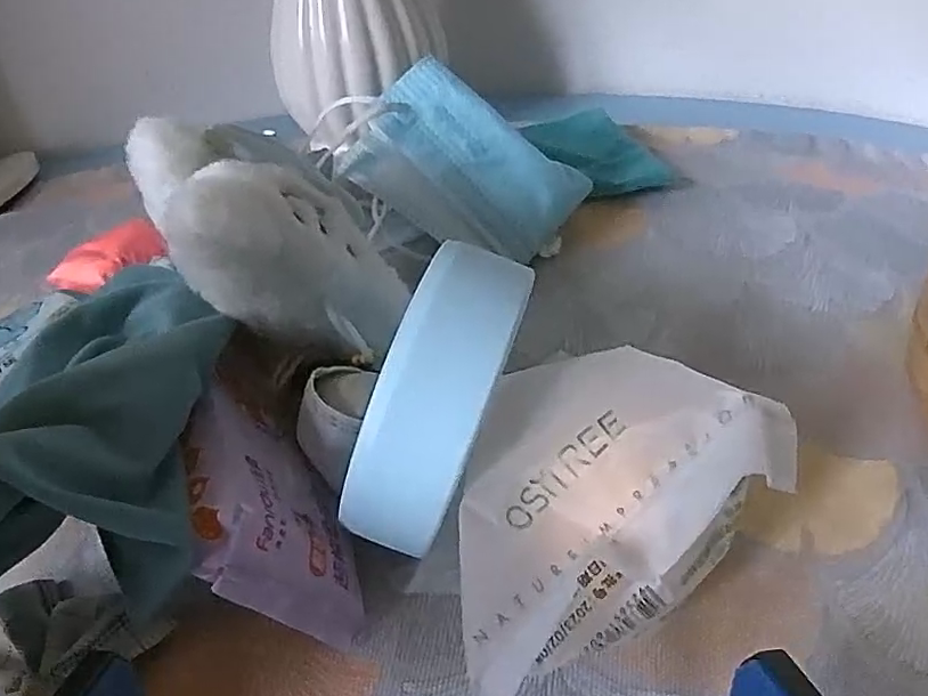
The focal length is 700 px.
Query: If you stretched a string from the pink packet located at (274, 550) straight to the teal cloth located at (83, 426), how long would it be? Round it. Reply in plain English.
Result: The straight-line distance between the pink packet located at (274, 550) and the teal cloth located at (83, 426) is 5 centimetres.
Query: What is the real-world size of the pink packet located at (274, 550) at its longest? Round it. Reply in plain English.
Result: The overall length of the pink packet located at (274, 550) works out to 5 centimetres.
